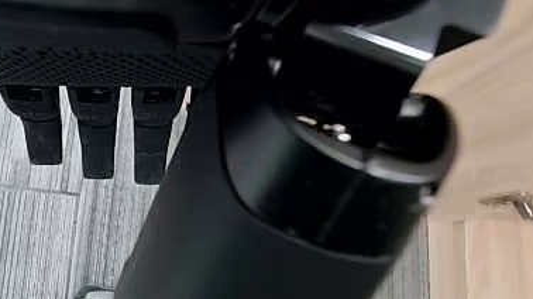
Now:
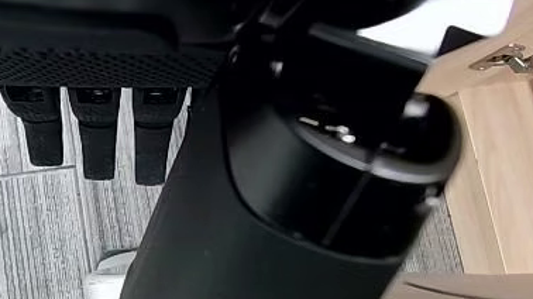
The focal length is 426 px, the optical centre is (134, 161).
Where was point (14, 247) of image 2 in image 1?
[0, 259]
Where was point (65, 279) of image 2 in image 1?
out of view
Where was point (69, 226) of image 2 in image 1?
[58, 252]
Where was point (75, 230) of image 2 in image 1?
[62, 257]
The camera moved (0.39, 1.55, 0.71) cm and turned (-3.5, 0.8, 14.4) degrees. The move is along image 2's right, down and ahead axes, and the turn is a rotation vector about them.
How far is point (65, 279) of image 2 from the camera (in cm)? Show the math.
Match in image 1: out of view, so can't triangulate
Depth ≈ 38.8 cm
